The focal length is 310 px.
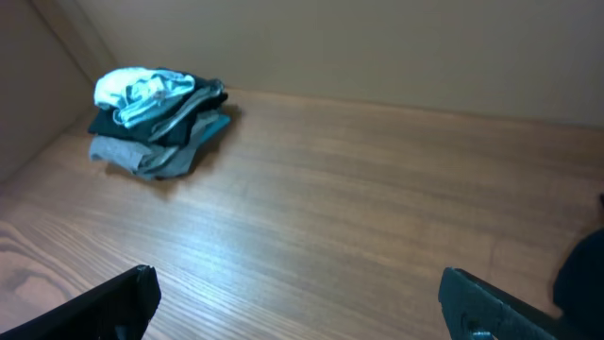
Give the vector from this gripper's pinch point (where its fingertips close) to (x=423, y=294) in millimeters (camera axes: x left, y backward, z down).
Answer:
(-180, -346, 146)

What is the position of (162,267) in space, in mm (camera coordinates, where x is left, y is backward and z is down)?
(242, -540, 175)

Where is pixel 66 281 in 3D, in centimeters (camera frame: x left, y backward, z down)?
(42.5, -55.4, 20.6)

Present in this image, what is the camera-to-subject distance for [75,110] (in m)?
0.913

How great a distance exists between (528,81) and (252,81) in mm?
612

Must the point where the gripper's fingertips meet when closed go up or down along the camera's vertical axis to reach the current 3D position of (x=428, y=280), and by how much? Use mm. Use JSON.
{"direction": "down", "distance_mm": 130}

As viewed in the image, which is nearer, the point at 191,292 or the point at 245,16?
the point at 191,292

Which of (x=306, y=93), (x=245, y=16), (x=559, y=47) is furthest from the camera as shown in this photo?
(x=306, y=93)

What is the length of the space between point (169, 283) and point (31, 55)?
735 mm

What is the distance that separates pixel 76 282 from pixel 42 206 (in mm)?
264

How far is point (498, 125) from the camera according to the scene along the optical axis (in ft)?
2.030

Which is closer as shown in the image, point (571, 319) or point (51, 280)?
point (571, 319)

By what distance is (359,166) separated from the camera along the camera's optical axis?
0.614m

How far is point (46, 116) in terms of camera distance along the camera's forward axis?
843 mm

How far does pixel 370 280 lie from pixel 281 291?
0.453 feet

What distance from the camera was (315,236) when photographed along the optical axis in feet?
1.737

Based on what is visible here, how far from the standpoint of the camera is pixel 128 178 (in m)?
0.704

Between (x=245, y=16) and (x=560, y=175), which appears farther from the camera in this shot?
(x=245, y=16)

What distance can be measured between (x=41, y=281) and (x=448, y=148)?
2.668ft

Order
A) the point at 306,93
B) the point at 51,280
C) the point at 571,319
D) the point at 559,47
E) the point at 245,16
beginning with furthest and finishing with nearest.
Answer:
the point at 306,93, the point at 245,16, the point at 51,280, the point at 559,47, the point at 571,319

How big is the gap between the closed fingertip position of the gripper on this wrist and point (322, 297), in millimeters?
401

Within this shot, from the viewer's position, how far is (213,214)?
59.7 cm

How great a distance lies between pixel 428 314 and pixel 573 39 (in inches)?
19.00

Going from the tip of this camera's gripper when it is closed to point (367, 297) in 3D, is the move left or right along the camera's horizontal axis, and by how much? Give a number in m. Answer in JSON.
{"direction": "right", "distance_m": 0.101}

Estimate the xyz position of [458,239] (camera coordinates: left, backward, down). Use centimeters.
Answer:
(-25.2, -48.3, 11.2)

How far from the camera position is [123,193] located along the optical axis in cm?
67.7

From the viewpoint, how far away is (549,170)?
1.747 feet
